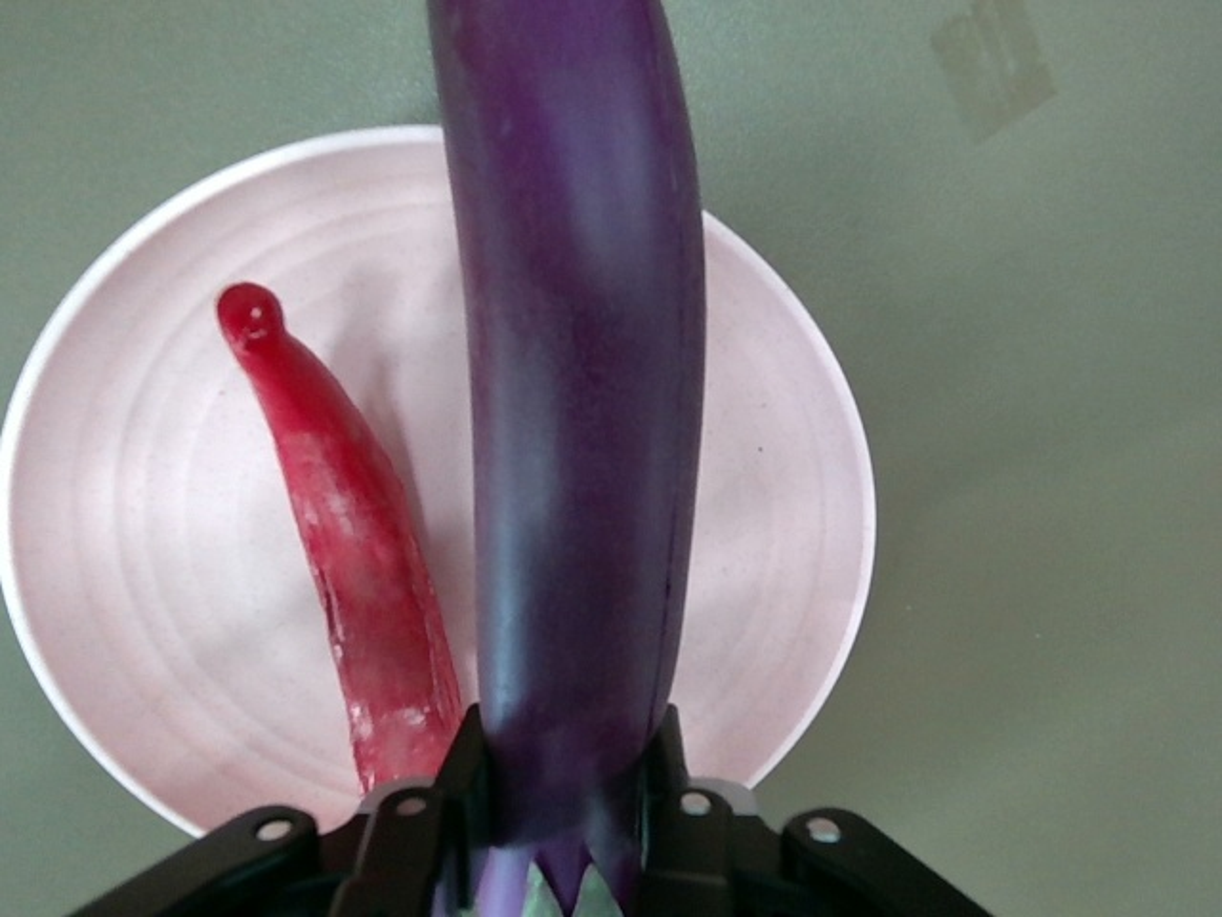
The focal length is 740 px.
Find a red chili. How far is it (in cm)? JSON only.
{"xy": [346, 488], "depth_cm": 15.5}
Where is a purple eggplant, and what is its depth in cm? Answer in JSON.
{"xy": [569, 153], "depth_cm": 9.6}
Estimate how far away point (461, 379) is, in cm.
17.9
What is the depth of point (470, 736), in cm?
14.3
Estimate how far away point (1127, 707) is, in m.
0.246
